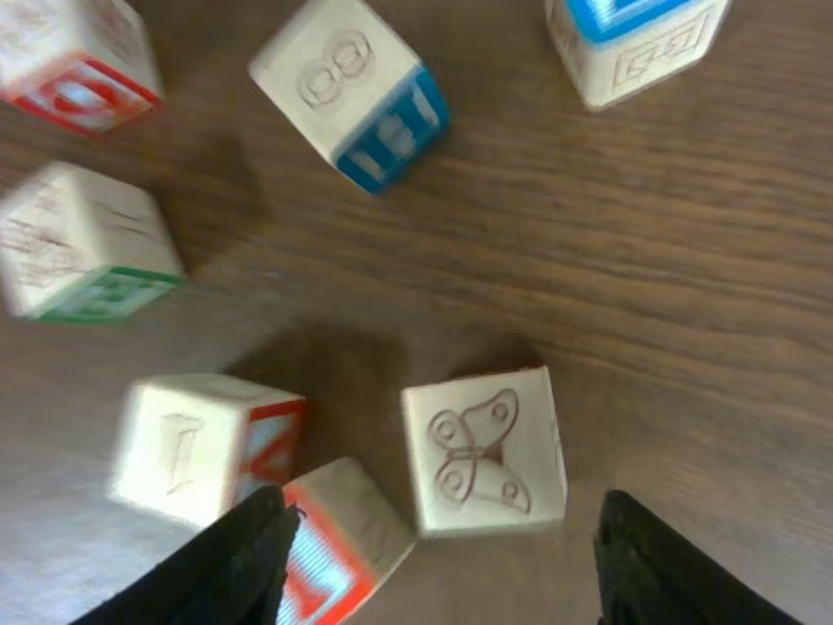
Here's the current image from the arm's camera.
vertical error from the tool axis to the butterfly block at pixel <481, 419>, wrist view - Up 0.3 centimeters.
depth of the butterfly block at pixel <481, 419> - 11.5 centimeters.
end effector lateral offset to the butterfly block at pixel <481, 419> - Right 0.9 centimeters.
